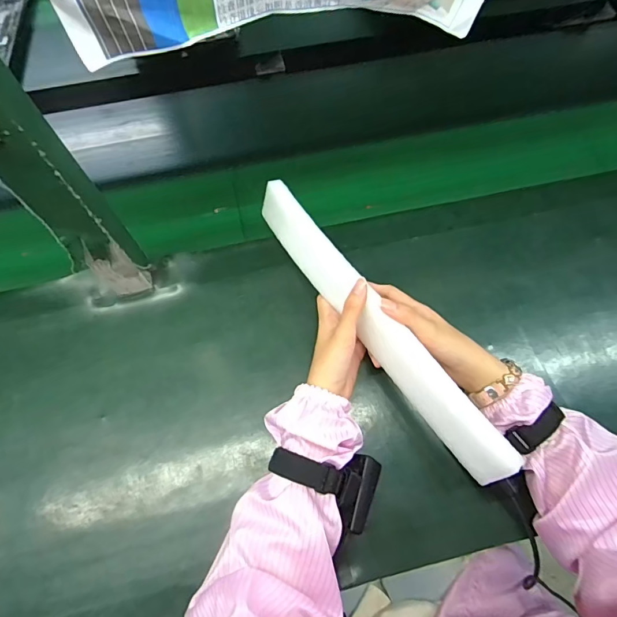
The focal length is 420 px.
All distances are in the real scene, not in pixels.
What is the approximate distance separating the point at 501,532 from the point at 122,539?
0.377 meters

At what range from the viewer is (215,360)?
479mm

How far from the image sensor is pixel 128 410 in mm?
459

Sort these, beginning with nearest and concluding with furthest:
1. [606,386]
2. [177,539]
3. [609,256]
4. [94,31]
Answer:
[94,31] < [177,539] < [606,386] < [609,256]

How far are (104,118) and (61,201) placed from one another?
36.8cm

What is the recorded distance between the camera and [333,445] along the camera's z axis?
0.379 metres

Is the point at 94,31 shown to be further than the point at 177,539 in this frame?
No

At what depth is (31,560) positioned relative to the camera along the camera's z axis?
0.411 m

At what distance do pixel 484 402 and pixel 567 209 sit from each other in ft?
1.029

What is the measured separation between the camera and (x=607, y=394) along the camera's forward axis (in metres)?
0.466

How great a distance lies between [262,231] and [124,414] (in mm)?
276

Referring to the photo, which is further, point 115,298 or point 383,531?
point 115,298

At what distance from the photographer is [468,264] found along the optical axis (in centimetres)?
52.0

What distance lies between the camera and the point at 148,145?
612 mm

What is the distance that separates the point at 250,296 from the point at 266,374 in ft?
0.321

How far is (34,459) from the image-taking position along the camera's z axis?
1.463 ft

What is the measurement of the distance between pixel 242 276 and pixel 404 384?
0.763 ft

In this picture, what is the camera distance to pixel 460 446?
391 mm

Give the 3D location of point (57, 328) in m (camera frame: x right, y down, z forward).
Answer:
(-0.294, 0.023, 0.489)

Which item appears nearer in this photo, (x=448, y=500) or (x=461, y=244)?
(x=448, y=500)

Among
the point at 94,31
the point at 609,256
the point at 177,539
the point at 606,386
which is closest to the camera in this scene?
the point at 94,31

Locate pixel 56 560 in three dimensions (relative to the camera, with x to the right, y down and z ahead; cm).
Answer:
(-24.8, 24.8, 41.1)

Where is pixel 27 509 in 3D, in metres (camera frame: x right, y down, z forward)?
(-0.286, 0.205, 0.425)
